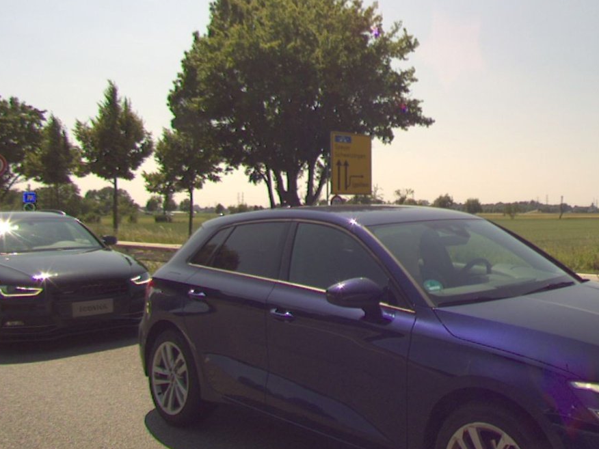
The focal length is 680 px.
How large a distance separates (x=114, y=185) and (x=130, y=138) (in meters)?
3.69

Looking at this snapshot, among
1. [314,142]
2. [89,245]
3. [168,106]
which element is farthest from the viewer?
[168,106]

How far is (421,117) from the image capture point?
1111 inches

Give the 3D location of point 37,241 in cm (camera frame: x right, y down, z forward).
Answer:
(-338, 20, 982)

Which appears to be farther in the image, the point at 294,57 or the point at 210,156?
the point at 210,156

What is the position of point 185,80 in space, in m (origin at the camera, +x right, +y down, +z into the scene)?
(-5.00, -6.29, 31.70)

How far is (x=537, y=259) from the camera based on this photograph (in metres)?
4.12

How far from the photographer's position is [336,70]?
25.9 m

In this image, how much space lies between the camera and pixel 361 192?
25.8 meters

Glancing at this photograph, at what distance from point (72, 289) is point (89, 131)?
46.3 m

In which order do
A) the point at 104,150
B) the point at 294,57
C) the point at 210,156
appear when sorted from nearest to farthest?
1. the point at 294,57
2. the point at 210,156
3. the point at 104,150

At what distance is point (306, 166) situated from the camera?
3020 centimetres

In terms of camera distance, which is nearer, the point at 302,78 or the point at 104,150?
the point at 302,78

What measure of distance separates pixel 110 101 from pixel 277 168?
2451cm

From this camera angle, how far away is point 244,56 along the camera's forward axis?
27.2 meters

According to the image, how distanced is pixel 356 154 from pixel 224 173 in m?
14.3

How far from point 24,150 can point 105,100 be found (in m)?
16.6

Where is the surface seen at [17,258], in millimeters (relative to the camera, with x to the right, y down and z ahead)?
(-3893, 445, 10587)

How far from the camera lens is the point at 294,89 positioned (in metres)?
25.7

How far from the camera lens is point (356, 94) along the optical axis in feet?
97.3

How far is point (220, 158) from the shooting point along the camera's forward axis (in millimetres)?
38760

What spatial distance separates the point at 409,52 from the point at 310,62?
5721 millimetres

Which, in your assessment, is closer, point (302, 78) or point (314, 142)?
point (302, 78)
